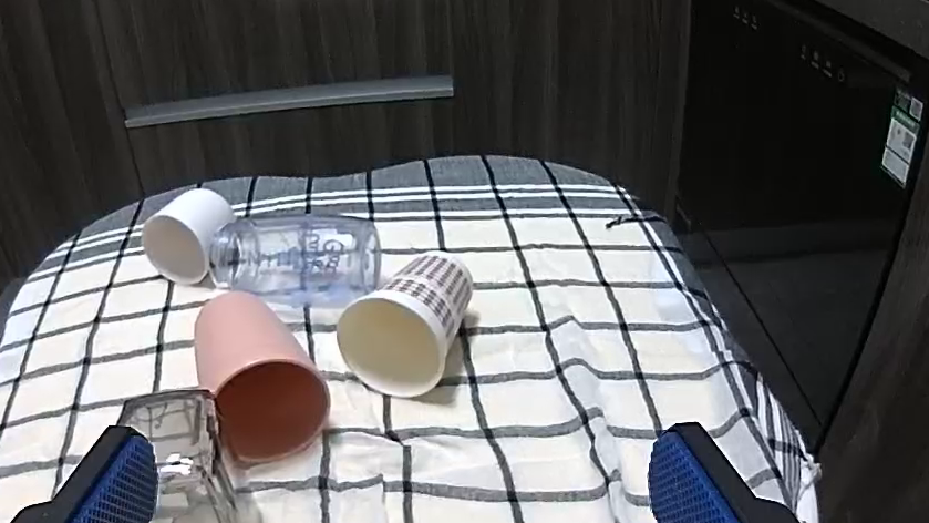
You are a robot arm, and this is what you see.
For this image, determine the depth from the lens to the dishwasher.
Approximately 0.663 metres.
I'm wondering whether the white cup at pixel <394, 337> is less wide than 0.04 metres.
No.
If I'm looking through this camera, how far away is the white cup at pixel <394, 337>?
Approximately 0.429 metres.
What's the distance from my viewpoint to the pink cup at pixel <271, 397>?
Approximately 0.407 metres.
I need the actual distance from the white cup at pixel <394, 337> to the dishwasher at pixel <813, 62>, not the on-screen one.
Approximately 0.597 metres.
